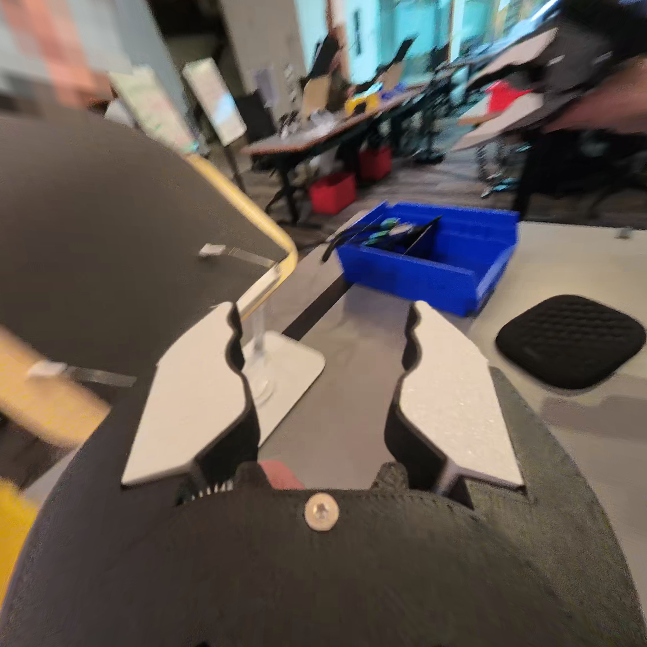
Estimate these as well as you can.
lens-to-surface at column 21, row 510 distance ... 0.27 m
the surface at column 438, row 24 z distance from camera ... 4.57 m
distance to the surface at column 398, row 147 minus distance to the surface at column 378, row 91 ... 0.91 m
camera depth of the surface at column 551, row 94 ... 0.28 m
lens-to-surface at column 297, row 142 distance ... 2.11 m
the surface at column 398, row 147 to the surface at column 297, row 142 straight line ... 2.42 m
